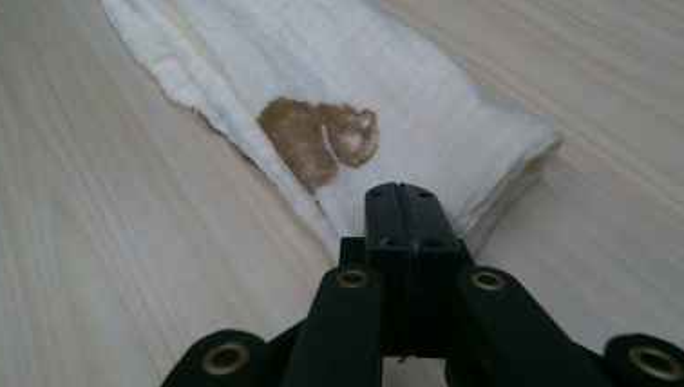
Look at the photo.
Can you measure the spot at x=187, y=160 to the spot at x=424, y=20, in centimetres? 11.2 cm
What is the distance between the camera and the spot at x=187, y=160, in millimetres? 147 mm
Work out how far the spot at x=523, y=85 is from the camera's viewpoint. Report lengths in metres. 0.143 m
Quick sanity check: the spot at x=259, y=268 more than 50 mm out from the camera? yep
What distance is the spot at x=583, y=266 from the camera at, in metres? 0.110 m
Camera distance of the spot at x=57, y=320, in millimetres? 125 mm
